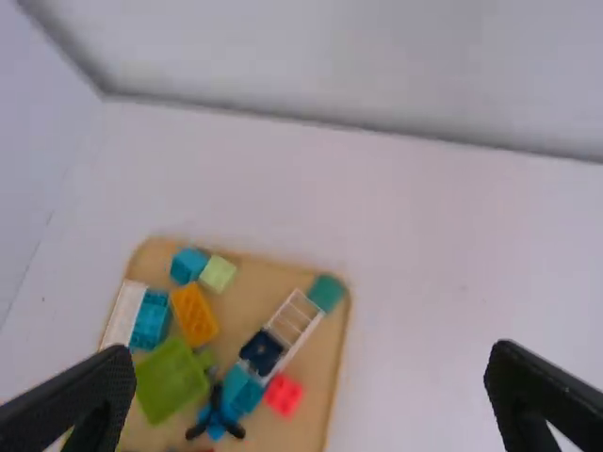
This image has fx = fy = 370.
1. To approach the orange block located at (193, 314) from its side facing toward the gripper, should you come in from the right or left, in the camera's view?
right
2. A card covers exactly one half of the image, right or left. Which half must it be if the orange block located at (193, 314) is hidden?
left
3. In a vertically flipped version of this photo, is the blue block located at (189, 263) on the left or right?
left
